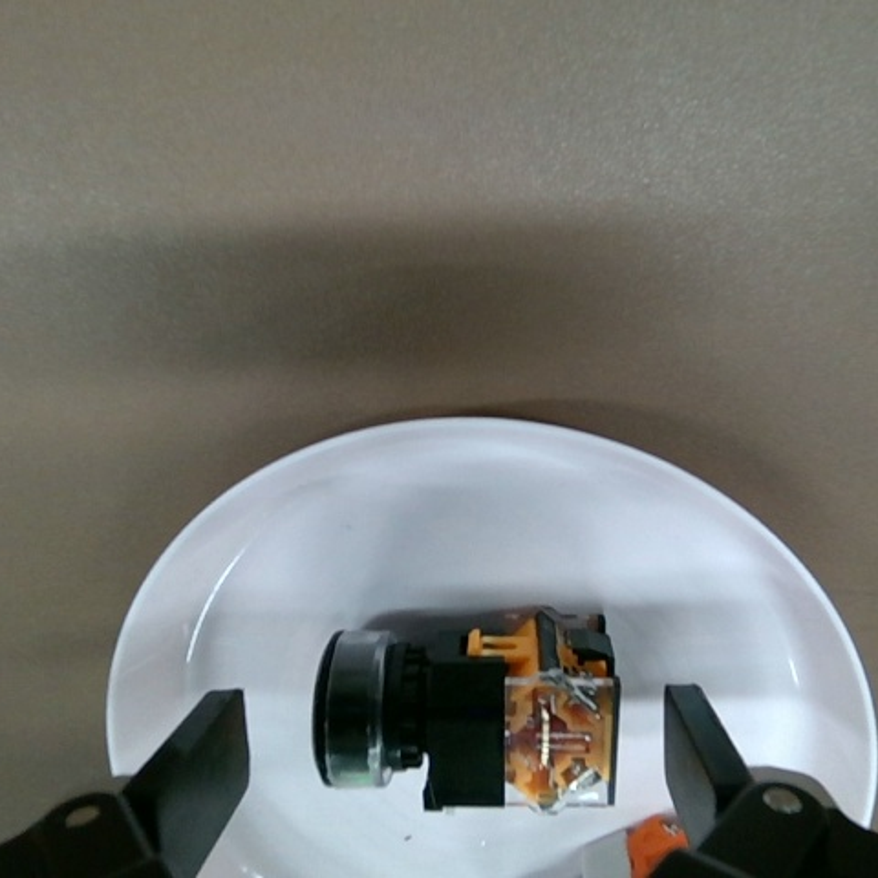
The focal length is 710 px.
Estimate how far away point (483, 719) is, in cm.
15.2
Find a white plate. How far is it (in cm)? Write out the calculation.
Position in the image: (454, 513)
Edges: (117, 648), (853, 648)
Span in pixels = 853 - 117 = 736 px
Actual span: about 16.8 cm
Depth = focal length * actual span / span in pixels = 710 * 16.8 / 736 = 16.2 cm
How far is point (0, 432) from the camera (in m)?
0.172
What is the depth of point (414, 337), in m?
0.160
